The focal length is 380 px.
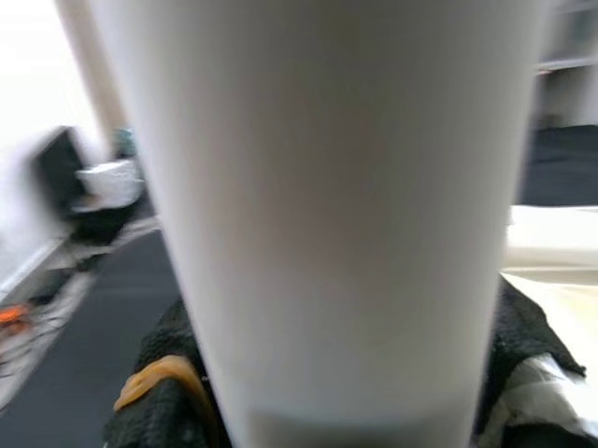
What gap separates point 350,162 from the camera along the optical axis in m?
0.043

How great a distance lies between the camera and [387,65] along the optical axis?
0.127ft

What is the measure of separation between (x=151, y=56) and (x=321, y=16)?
21 mm

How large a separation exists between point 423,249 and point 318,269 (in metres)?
0.014

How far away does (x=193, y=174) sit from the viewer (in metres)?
0.048

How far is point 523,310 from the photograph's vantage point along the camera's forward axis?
64 mm

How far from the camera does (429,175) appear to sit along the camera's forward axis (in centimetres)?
4.4

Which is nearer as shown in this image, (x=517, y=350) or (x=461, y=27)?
(x=461, y=27)

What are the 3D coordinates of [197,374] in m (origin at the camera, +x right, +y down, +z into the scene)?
(-0.016, 0.024, 0.059)

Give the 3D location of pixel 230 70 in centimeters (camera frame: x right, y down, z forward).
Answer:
(-0.8, -1.6, 4.0)

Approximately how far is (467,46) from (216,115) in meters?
0.029

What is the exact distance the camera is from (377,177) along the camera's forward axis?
4.3 cm

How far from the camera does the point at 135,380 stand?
0.188 ft

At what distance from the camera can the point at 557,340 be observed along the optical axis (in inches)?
2.35

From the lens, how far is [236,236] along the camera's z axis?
0.050m

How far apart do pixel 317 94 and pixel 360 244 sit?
0.019 metres

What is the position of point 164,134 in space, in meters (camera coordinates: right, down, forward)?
(-0.018, -0.011, 0.048)

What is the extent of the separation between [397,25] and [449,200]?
0.072ft
